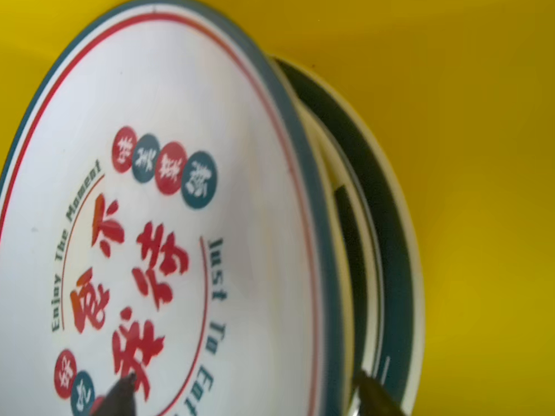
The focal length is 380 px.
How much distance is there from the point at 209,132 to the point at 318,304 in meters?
0.059

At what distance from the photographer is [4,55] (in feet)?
0.589

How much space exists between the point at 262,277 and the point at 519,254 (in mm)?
90

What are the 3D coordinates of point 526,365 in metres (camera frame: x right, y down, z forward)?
(0.080, 0.047, 0.133)

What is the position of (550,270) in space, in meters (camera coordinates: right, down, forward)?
(0.086, 0.018, 0.129)

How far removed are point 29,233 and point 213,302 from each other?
0.387 feet

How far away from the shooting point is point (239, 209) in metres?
0.106

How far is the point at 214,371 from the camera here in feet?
0.374

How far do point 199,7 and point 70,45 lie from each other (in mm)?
79

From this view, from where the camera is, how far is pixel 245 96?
0.323ft

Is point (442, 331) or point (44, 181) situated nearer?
point (442, 331)

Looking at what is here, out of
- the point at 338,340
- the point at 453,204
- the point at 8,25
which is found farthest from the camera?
the point at 8,25

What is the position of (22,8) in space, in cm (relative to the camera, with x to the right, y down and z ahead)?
(-11.3, -8.2, 15.2)

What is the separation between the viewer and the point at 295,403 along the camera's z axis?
0.089 m

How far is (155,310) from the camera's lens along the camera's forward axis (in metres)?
0.132

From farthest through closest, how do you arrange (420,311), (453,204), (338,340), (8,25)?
(8,25) > (453,204) > (420,311) > (338,340)

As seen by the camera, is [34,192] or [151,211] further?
[34,192]

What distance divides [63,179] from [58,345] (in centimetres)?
6.8

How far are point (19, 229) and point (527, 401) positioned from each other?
217 mm

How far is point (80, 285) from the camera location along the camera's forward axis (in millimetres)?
158

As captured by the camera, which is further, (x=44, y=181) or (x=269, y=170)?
(x=44, y=181)

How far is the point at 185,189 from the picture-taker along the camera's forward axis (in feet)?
0.407

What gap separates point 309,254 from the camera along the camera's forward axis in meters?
0.084
